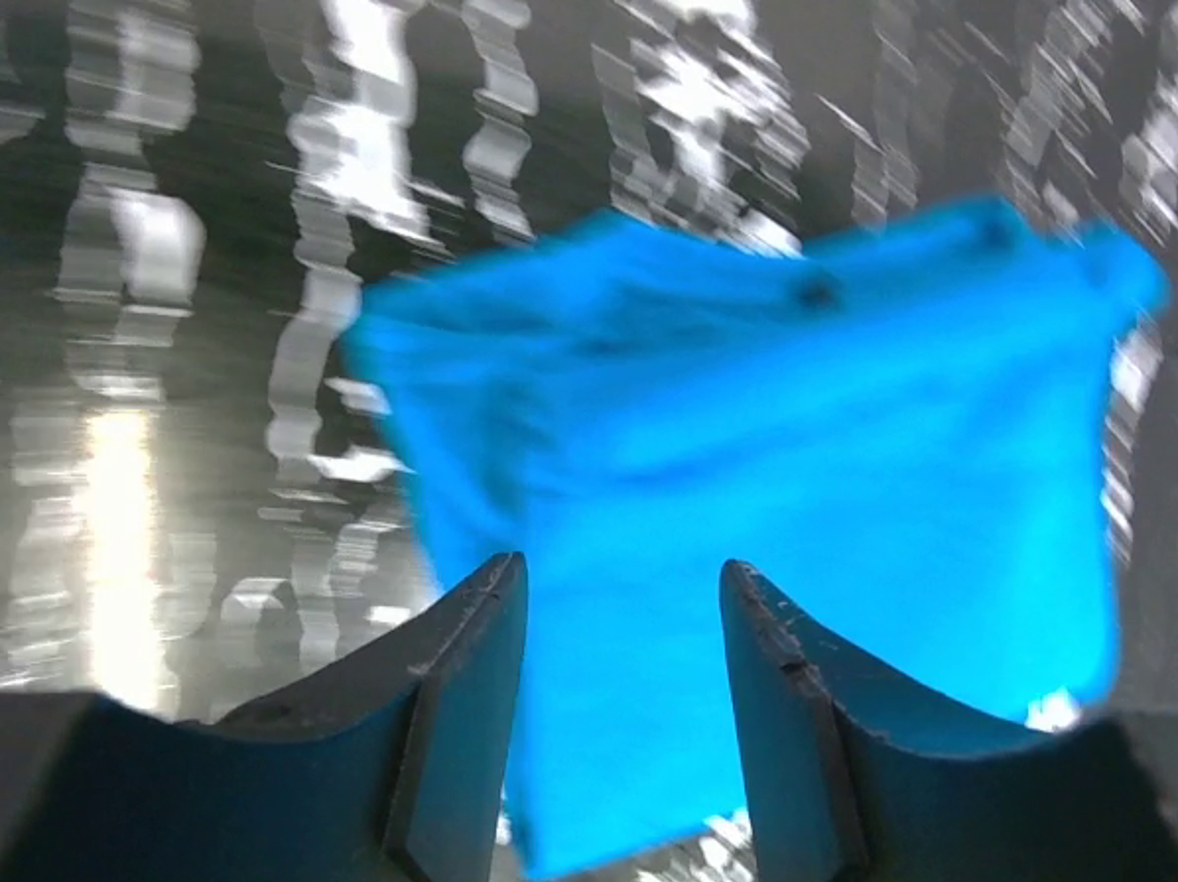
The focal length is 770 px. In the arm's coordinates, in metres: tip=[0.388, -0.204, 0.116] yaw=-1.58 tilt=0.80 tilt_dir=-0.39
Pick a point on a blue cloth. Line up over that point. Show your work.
Blue cloth: at (637, 404)
Spot straight below the gripper: (527, 510)
Error right in the picture ≈ 0.034 m
Error up in the picture ≈ 0.030 m
Picture right, in the arm's axes = (cos(yaw), sin(yaw)) = (cos(-1.58), sin(-1.58)) = (-0.009, -1.000)
Picture up, in the arm's axes = (-sin(yaw), cos(yaw)) = (1.000, -0.009)
Move = error right × picture right + error up × picture up = 0.034 × (-0.009, -1.000) + 0.030 × (1.000, -0.009) = (0.030, -0.034) m
Goal = tip + move = (0.388, -0.204) + (0.030, -0.034) = (0.418, -0.238) m
Length of the move = √(0.030² + (-0.034)²) = 0.045 m
Lined up before the move (within 0.02 m)? 0.045 ≥ 0.02, so no
